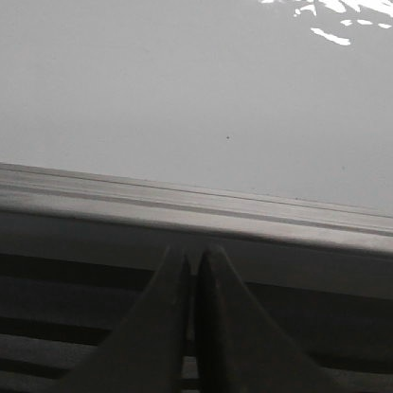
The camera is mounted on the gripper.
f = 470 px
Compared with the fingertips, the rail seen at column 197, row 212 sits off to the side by 0.2cm to the right.
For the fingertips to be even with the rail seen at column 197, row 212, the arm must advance 7.6cm.
